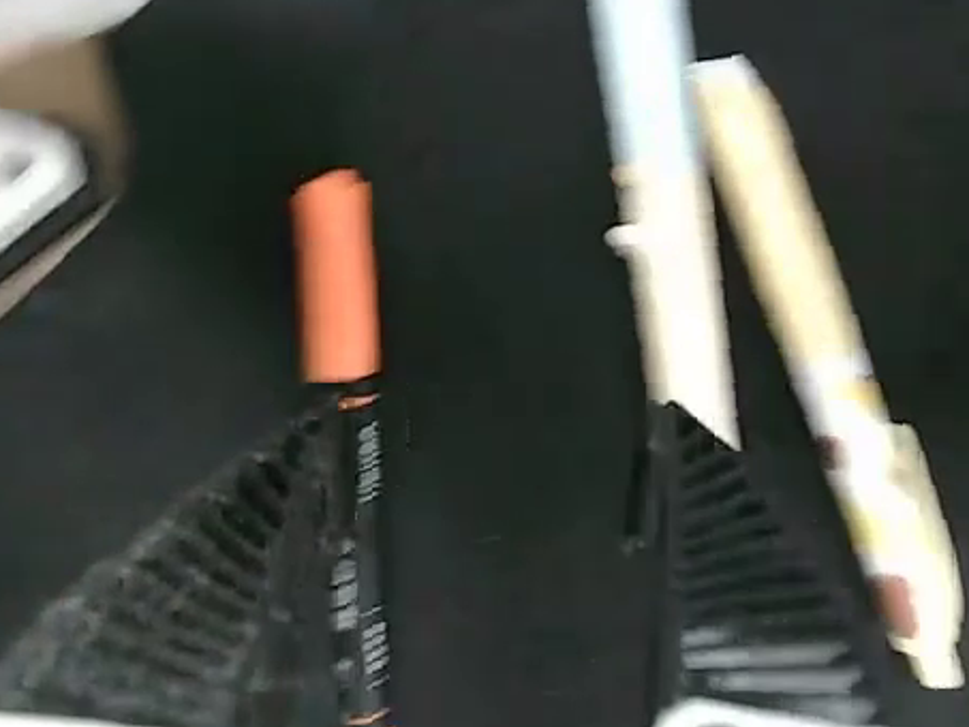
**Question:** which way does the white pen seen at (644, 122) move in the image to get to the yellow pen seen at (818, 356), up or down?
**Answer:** down

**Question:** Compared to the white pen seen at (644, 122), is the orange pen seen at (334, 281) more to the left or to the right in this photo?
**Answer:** left

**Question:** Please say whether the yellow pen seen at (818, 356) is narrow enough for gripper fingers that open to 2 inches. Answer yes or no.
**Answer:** yes

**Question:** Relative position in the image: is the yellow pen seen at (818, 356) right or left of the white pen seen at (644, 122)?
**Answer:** right

